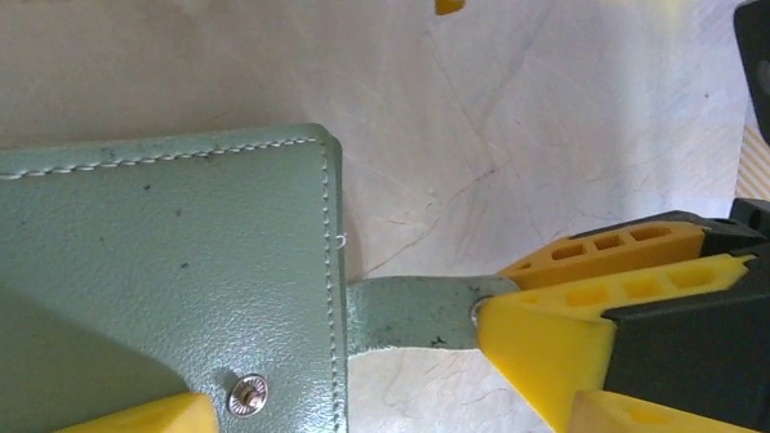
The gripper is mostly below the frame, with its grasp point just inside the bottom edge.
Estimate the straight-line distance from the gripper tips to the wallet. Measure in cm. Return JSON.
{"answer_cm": 5.0}
